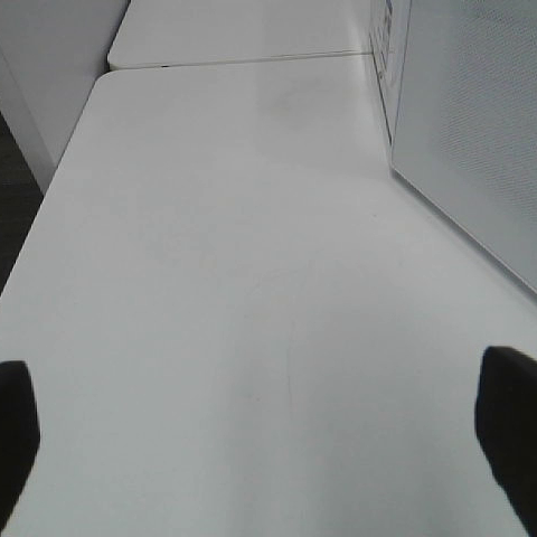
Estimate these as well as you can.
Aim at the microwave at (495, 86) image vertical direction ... Up.
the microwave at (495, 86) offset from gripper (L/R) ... 16.8 cm right.
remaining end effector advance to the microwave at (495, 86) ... 28.3 cm.
